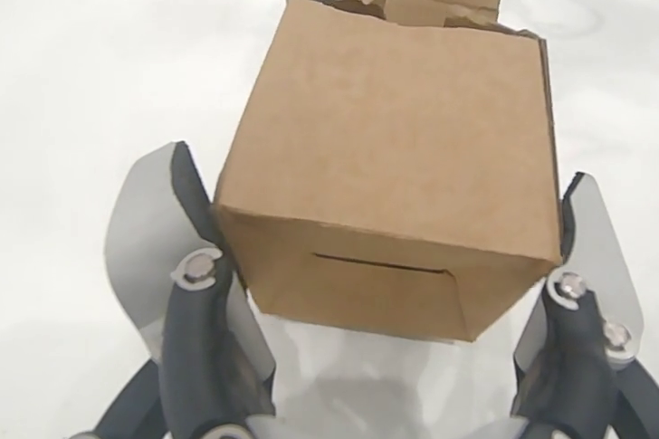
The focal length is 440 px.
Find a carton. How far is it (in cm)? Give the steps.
Location: (393, 150)
Edge pixels: (230, 147), (557, 203)
Size in pixels = sqrt((557 - 230)**2 + (203 - 147)**2) = 332 px
Real size ~ 7.7 cm
Distance from the camera = focal length * real size / size in pixels = 440 * 7.7 / 332 = 10.2 cm
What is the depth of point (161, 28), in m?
0.242
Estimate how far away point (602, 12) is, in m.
0.324
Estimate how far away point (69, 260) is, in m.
0.162
